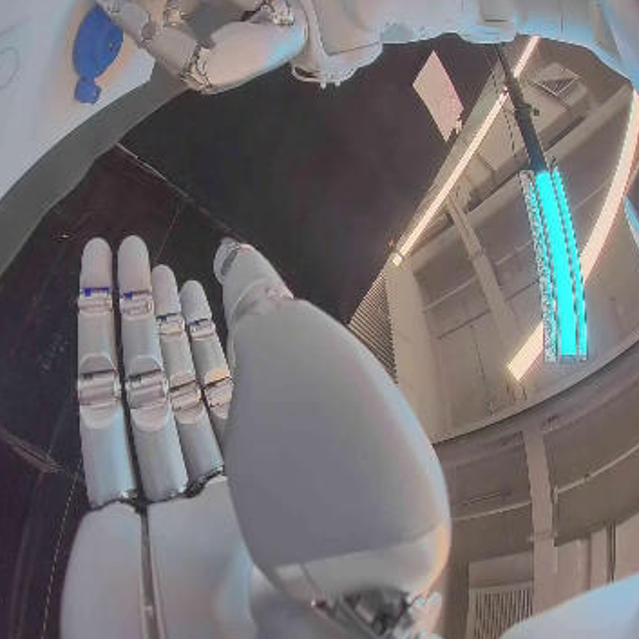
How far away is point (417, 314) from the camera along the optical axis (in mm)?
2920

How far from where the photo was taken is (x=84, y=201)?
511 millimetres

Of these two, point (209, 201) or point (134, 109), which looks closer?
point (134, 109)

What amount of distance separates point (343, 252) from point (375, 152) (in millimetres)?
385

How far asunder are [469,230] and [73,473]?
3.279 meters

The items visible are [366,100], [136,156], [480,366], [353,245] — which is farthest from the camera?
[480,366]

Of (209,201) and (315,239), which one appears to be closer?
(209,201)

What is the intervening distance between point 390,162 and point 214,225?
782 millimetres

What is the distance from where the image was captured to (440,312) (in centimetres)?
313.7

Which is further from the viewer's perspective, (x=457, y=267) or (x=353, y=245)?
(x=457, y=267)

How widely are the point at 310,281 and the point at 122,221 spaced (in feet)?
2.643

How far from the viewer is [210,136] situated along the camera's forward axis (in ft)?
2.403

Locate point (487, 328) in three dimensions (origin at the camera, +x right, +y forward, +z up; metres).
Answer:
(1.995, 2.560, -0.070)

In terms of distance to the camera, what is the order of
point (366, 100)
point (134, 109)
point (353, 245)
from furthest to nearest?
point (353, 245)
point (366, 100)
point (134, 109)

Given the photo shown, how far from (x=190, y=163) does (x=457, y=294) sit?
3200 mm

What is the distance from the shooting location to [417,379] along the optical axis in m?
2.259

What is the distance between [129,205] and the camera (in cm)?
63.5

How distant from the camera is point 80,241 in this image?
48.7cm

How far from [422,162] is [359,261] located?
500mm

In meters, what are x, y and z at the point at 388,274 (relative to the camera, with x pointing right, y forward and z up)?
(0.737, 2.561, 0.381)

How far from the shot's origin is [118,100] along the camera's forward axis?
184mm

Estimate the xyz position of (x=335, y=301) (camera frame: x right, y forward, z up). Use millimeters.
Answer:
(82, 1218, 71)

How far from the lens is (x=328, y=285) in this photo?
116.4cm
